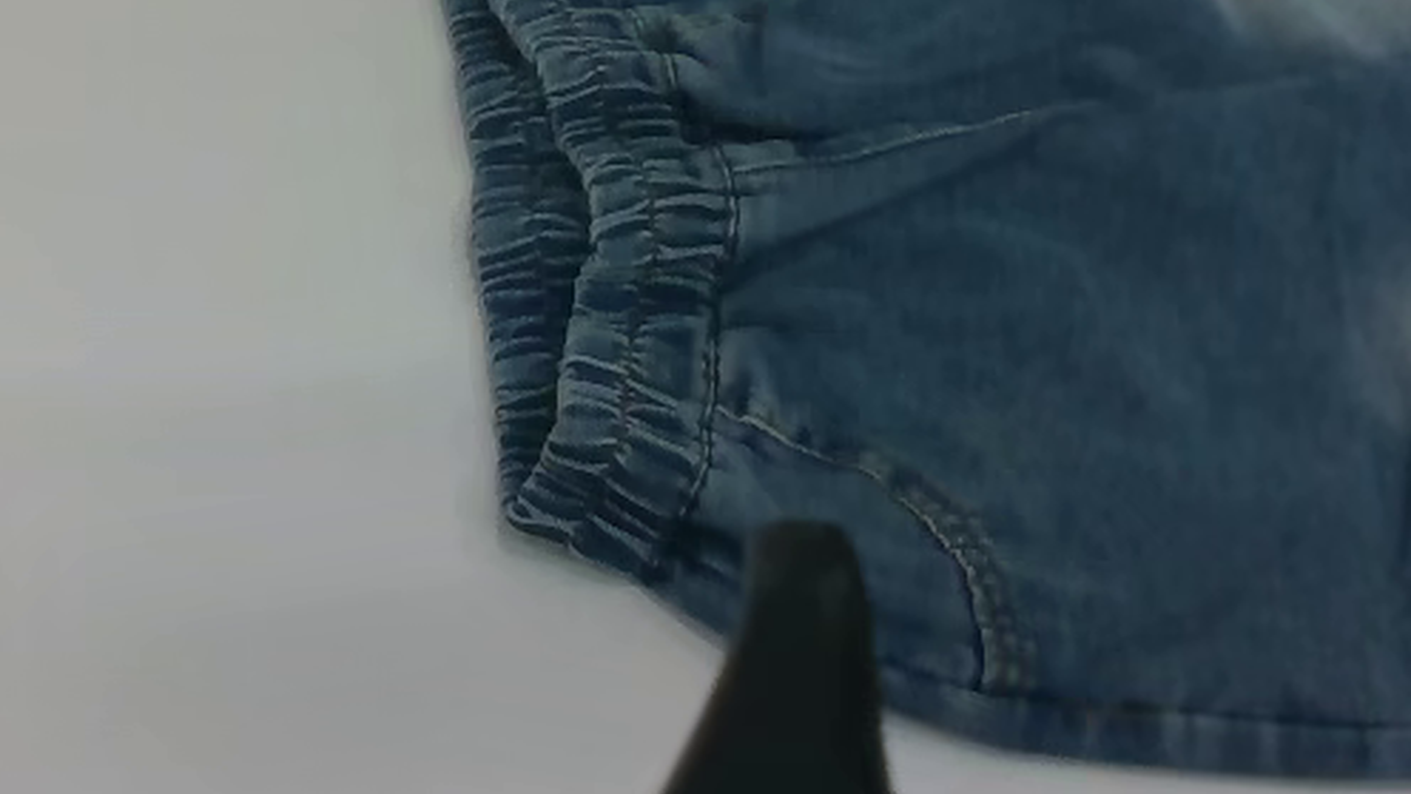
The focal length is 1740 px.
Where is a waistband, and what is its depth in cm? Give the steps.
Pixel: (590, 274)
Endpoints: (476, 258), (736, 227)
Size in the image = sqrt((736 - 476)^2 + (258 - 227)^2) = 262 px
Real size ≈ 7.7 cm
Depth = focal length * real size / size in the image = 1740 * 7.7 / 262 = 51.1 cm
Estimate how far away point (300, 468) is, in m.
0.497
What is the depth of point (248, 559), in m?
0.478
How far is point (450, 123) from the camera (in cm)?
57.4
